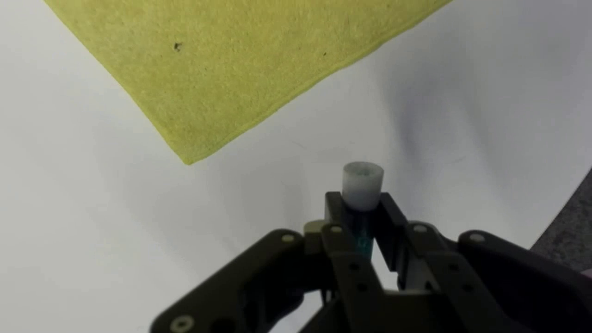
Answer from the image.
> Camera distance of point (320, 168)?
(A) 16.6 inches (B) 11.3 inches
B
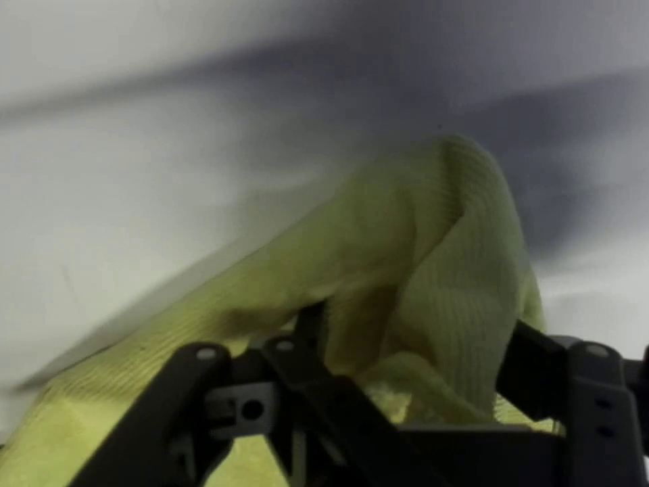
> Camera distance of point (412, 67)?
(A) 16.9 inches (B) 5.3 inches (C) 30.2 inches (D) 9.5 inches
B
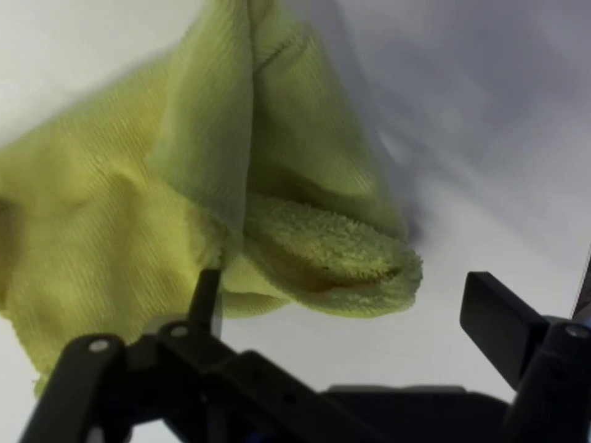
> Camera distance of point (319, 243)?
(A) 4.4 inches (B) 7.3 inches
B
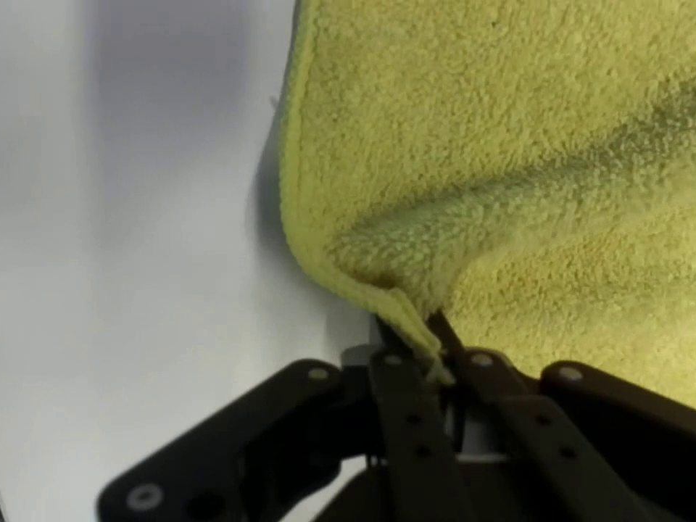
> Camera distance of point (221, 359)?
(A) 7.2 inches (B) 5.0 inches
A
